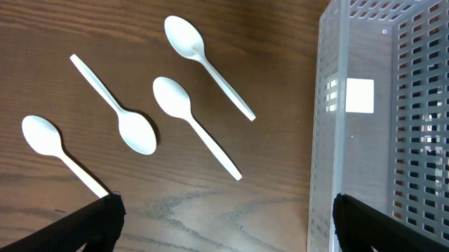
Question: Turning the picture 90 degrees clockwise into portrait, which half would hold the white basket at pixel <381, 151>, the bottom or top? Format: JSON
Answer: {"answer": "bottom"}

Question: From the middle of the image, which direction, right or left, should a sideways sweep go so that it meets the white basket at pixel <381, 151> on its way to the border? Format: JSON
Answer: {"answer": "right"}

